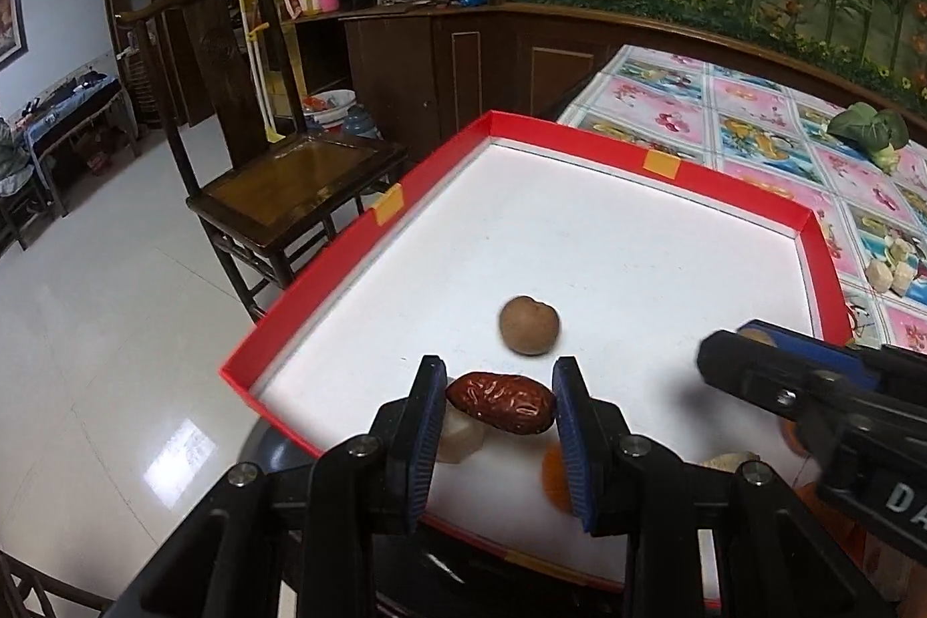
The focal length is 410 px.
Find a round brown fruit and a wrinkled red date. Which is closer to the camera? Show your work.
Round brown fruit: pixel (530, 325), depth ≈ 16.2 cm
Wrinkled red date: pixel (501, 402), depth ≈ 11.0 cm
Comparison: 11.0 < 16.2
Closer to the camera: wrinkled red date
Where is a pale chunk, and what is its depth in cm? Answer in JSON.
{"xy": [460, 441], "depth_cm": 13.2}
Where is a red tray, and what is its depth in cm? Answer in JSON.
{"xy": [369, 250], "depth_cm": 21.1}
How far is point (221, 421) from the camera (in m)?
0.852
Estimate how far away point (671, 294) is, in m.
0.207
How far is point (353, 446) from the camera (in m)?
0.077
